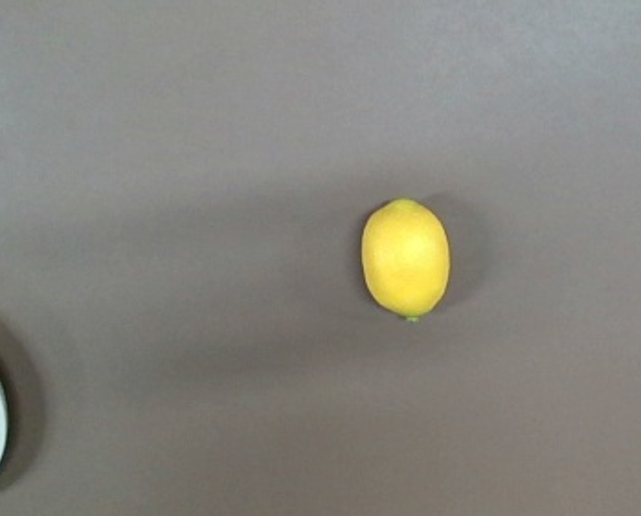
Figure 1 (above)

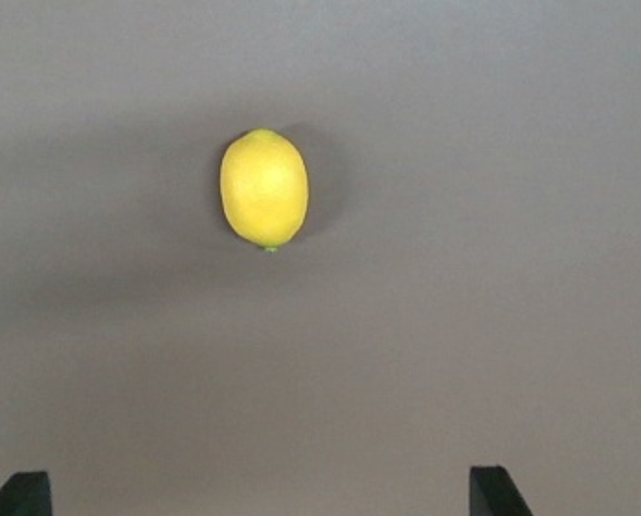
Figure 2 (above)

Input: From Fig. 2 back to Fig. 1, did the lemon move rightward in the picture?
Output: Yes.
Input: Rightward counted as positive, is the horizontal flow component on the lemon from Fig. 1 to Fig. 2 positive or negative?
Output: Negative.
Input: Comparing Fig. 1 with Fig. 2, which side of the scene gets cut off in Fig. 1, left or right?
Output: Right.
